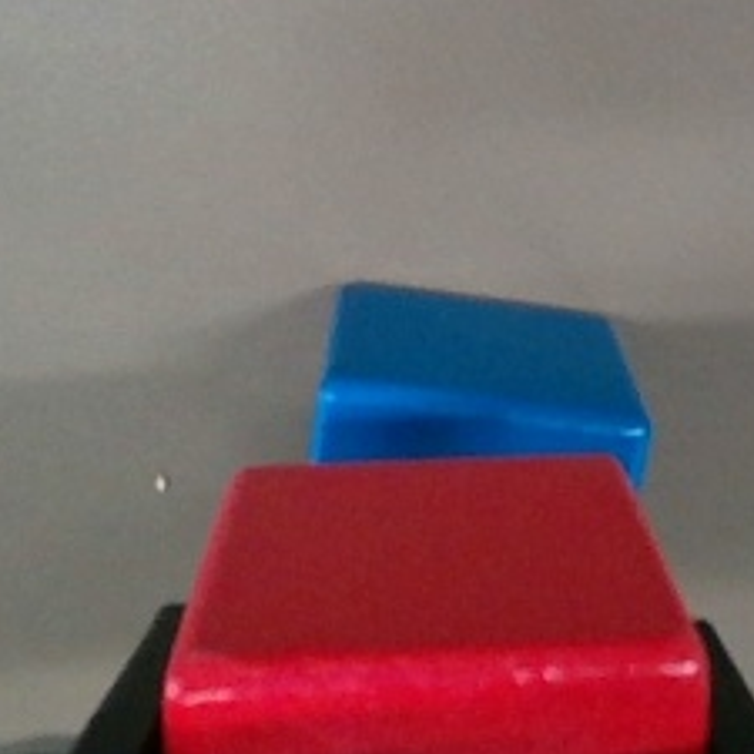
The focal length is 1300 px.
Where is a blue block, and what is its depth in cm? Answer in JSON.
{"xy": [437, 373], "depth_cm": 19.8}
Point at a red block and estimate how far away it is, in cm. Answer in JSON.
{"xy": [437, 681], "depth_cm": 12.1}
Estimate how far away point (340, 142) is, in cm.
22.3
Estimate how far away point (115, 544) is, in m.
0.24
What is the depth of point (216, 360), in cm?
23.1
